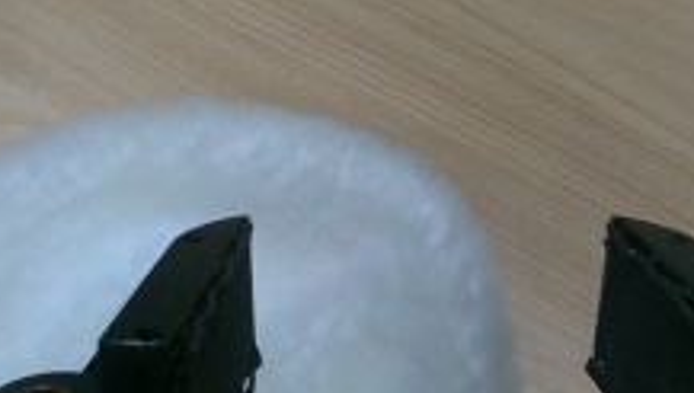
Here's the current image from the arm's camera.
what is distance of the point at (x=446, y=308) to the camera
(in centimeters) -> It's 18 cm away.
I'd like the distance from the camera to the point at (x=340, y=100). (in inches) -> Looks like 8 in.
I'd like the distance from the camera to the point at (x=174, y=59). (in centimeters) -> Roughly 20 cm.
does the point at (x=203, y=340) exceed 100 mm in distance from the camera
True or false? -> False.
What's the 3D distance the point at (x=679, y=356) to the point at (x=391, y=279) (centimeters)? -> Straight line: 11 cm.
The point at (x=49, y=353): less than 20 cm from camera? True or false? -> True.
